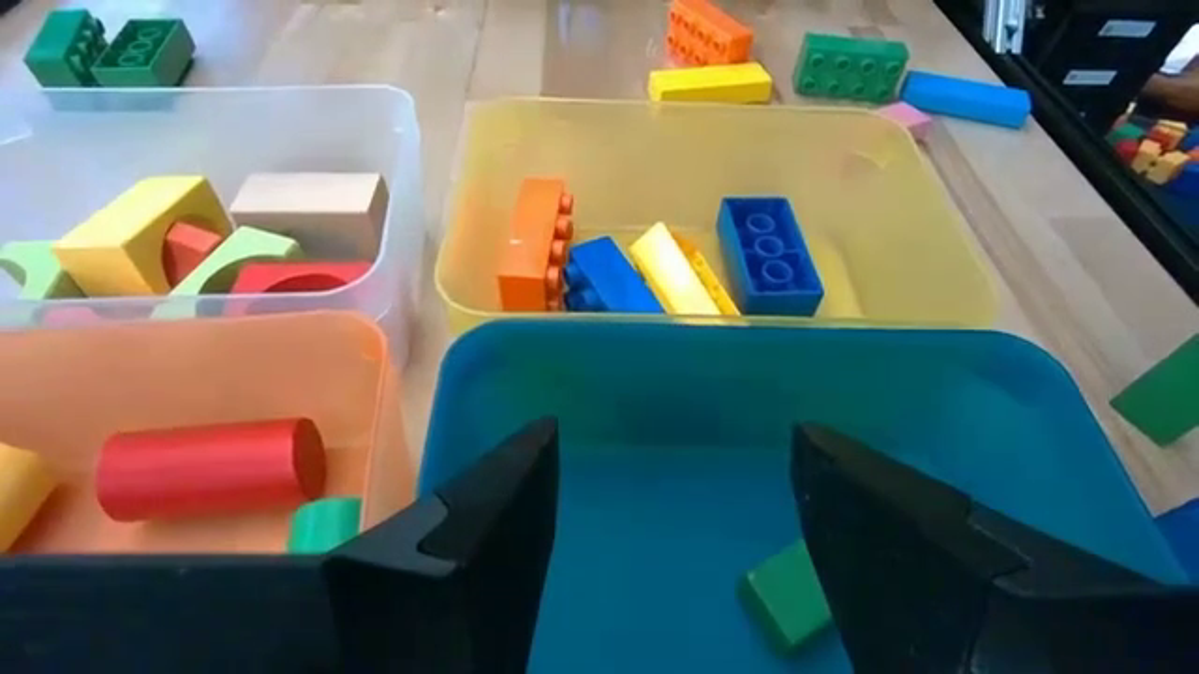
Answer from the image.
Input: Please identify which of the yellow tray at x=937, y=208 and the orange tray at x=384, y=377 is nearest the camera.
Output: the orange tray
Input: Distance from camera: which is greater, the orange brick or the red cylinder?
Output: the orange brick
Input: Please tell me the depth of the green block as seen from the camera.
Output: 18.9 centimeters
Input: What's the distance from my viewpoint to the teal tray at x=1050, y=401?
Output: 18.3 centimeters
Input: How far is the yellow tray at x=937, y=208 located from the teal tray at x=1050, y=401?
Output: 9.0 centimeters
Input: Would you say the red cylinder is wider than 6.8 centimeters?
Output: no
